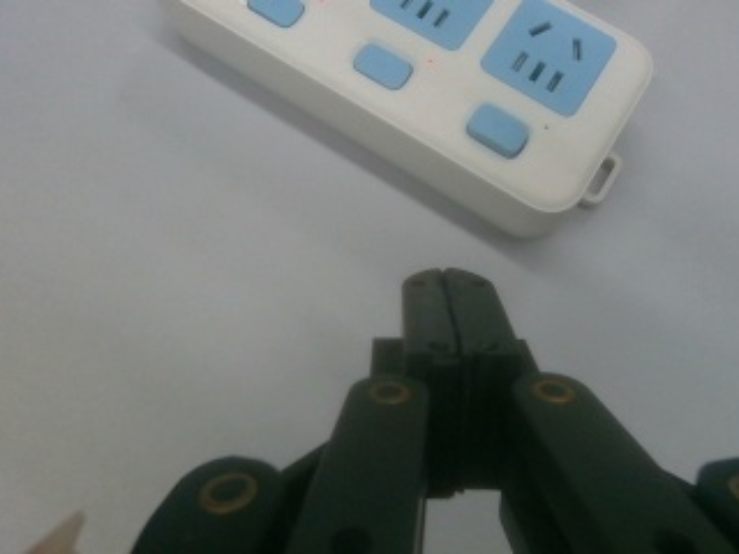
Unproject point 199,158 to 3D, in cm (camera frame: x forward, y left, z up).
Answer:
(18.7, 6.2, 4.3)

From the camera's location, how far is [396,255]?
0.176 metres

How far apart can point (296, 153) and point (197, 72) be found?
0.051m

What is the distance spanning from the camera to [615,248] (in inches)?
6.82

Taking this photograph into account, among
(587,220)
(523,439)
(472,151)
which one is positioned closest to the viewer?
(523,439)

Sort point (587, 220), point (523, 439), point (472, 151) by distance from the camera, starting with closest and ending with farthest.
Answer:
point (523, 439)
point (472, 151)
point (587, 220)

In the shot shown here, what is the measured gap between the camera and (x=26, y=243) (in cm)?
18.2

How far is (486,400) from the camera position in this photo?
7.7 centimetres

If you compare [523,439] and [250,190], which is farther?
[250,190]

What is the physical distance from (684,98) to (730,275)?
7.1cm

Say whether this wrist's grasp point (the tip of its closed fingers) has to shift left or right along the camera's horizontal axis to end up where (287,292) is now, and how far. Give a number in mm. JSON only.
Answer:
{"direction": "left", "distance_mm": 43}

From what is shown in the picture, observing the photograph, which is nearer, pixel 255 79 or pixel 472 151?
pixel 472 151

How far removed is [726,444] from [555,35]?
0.477 feet

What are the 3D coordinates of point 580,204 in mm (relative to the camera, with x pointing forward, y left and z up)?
(177, -77, 26)

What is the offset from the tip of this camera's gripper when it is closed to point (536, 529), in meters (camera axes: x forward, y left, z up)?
(-0.048, -0.006, -0.026)

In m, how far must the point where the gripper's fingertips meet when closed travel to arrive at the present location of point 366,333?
0.062

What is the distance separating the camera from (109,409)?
0.168 m

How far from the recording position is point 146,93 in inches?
7.60

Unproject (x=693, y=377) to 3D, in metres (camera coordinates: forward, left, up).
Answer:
(0.163, -0.110, -0.034)

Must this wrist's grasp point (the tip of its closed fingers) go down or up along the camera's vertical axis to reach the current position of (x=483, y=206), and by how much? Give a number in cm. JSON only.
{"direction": "up", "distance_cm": 3.0}

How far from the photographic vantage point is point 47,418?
0.168m

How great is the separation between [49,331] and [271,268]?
0.252 ft

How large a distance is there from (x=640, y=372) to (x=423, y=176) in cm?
9.9

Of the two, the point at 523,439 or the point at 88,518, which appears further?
the point at 88,518

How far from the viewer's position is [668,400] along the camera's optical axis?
16.1cm

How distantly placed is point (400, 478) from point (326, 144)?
0.150 m

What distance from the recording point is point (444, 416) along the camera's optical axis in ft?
0.256
